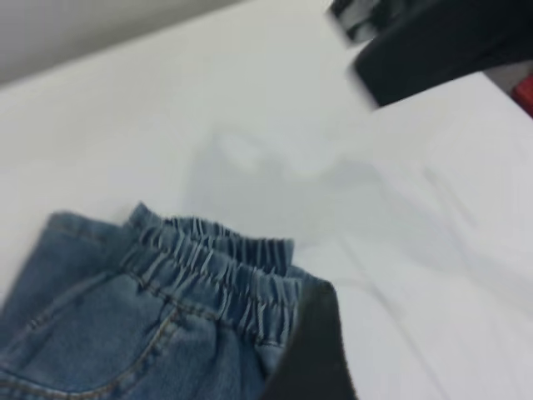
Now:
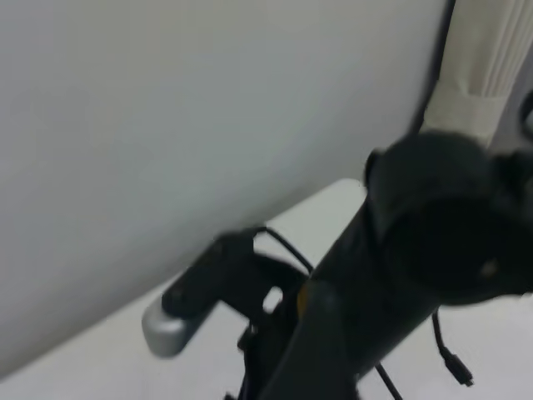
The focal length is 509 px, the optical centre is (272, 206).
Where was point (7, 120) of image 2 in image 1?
out of view
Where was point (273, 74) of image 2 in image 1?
out of view
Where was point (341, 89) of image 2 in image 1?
out of view
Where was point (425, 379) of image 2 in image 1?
[430, 223]
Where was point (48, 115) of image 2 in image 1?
out of view
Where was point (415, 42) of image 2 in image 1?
out of view
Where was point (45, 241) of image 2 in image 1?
out of view
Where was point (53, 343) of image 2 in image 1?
out of view
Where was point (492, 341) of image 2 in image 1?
[503, 188]
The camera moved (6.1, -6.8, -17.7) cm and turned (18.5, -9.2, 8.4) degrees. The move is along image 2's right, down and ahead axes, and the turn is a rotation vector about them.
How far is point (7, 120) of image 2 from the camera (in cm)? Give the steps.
Same point in image 1: out of view, so can't triangulate
Depth ≈ 49.0 cm
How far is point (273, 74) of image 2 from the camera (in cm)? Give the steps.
Same point in image 1: out of view, so can't triangulate
Depth ≈ 74.7 cm
